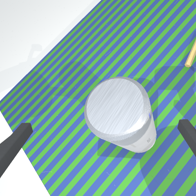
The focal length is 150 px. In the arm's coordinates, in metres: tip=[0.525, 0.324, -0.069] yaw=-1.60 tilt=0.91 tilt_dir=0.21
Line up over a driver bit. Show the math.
Driver bit: at (194, 48)
Where the gripper would land, going straight down: (110, 128)
Offset right in the picture ≈ 0.110 m
Offset up in the picture ≈ 0.150 m
Picture right, in the arm's axes = (cos(yaw), sin(yaw)) = (cos(-1.60), sin(-1.60)) = (-0.029, -1.000)
Picture up, in the arm's axes = (-sin(yaw), cos(yaw)) = (1.000, -0.029)
Move = offset right · picture right + offset up · picture up = 0.110 · (-0.029, -1.000) + 0.150 · (1.000, -0.029) = (0.147, -0.114) m
New position = tip + move = (0.525, 0.324) + (0.147, -0.114) = (0.672, 0.210) m
Length of the move = √(0.147² + (-0.114)²) = 0.186 m
Lined up to begin with (within 0.02 m)? 0.186 ≥ 0.02, so no
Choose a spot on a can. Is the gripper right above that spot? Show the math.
Can: at (121, 114)
Where the gripper would land, going straight down: (110, 128)
Offset right in the picture ≈ 0.009 m
Offset up in the picture ≈ 0.009 m
Picture right, in the arm's axes = (cos(yaw), sin(yaw)) = (cos(-1.60), sin(-1.60)) = (-0.029, -1.000)
Picture up, in the arm's axes = (-sin(yaw), cos(yaw)) = (1.000, -0.029)
Move = offset right · picture right + offset up · picture up = 0.009 · (-0.029, -1.000) + 0.009 · (1.000, -0.029) = (0.009, -0.009) m
New position = tip + move = (0.525, 0.324) + (0.009, -0.009) = (0.534, 0.315) m
Length of the move = √(0.009² + (-0.009)²) = 0.013 m
Lined up (within 0.02 m)? 0.013 < 0.02, so yes
